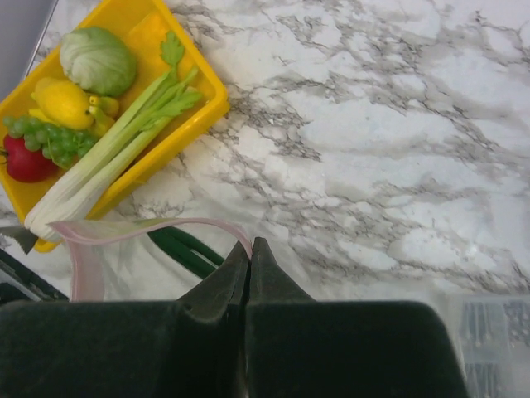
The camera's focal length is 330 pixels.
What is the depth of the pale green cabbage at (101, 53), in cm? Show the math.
Actual span ≈ 8.9 cm
Edges: (79, 85), (115, 35)
Span in pixels = √((115 - 79)² + (85 - 35)²) = 62 px
Distance from the camera = focal length × actual span / span in pixels = 330 × 8.9 / 62 = 47.4 cm
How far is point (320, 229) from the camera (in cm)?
43.7
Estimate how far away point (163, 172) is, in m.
0.501
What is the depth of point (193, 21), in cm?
50.1
